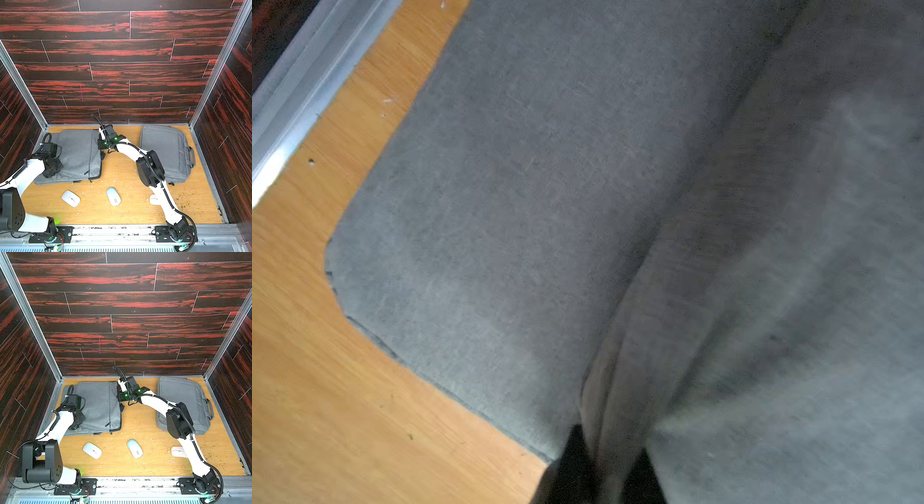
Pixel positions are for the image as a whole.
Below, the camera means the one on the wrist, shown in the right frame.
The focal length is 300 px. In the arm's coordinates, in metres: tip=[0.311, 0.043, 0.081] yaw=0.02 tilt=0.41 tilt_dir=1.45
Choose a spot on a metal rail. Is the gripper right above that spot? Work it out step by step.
Metal rail: at (254, 152)
Going straight down, the gripper lands at: (589, 434)
Error right in the picture ≈ -0.176 m
Error up in the picture ≈ 0.106 m
Picture right, in the arm's axes = (cos(yaw), sin(yaw)) = (cos(0.02), sin(0.02)) = (1.000, 0.020)
Picture up, in the arm's axes = (-sin(yaw), cos(yaw)) = (-0.020, 1.000)
Move = error right * picture right + error up * picture up = -0.176 * (1.000, 0.020) + 0.106 * (-0.020, 1.000) = (-0.178, 0.102) m
New position = tip + move = (0.311, 0.043) + (-0.178, 0.102) = (0.133, 0.145) m
Length of the move = sqrt((-0.178)^2 + 0.102^2) = 0.205 m
Lined up (within 0.02 m)? 0.205 >= 0.02, so no
